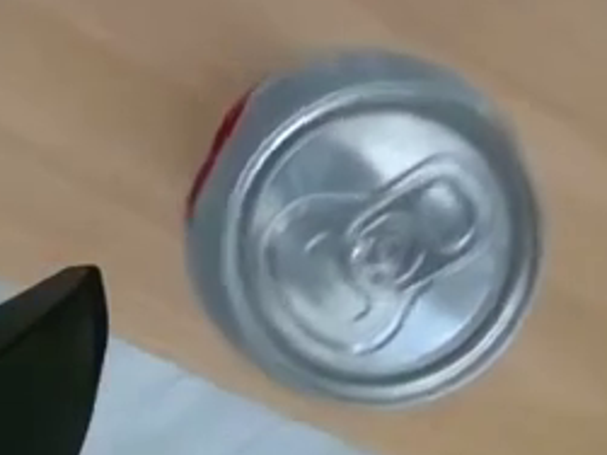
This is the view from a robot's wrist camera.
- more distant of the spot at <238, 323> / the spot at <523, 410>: spot at <523, 410>
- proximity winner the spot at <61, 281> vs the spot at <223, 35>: spot at <61, 281>
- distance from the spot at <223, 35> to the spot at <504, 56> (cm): 8.8
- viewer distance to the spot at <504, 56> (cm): 24.6
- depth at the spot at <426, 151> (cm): 13.3
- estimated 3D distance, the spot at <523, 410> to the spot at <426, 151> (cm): 16.4
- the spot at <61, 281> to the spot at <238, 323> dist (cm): 3.9
